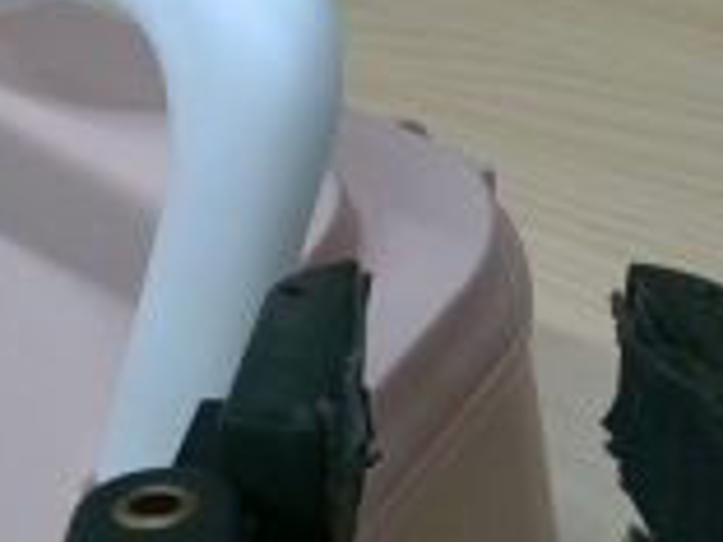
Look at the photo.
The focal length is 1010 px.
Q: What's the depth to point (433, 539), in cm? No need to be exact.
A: 18cm
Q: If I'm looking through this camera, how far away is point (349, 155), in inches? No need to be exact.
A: 7in
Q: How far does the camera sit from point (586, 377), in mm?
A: 308mm
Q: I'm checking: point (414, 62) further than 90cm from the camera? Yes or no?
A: No
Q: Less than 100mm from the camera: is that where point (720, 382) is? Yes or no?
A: Yes
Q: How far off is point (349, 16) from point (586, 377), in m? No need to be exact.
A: 0.23m
